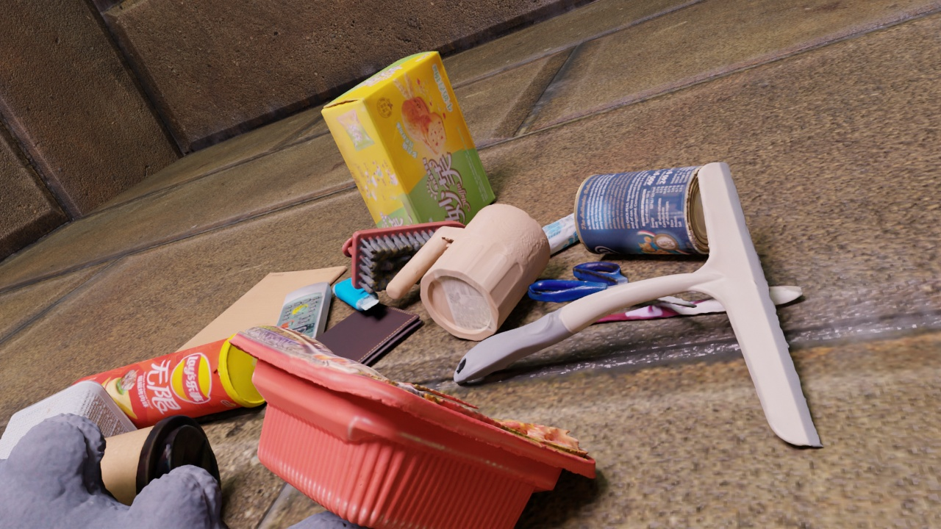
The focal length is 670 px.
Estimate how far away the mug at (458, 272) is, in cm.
62.0
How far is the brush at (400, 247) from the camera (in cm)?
71.8
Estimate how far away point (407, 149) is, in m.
0.784
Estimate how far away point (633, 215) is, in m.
0.556
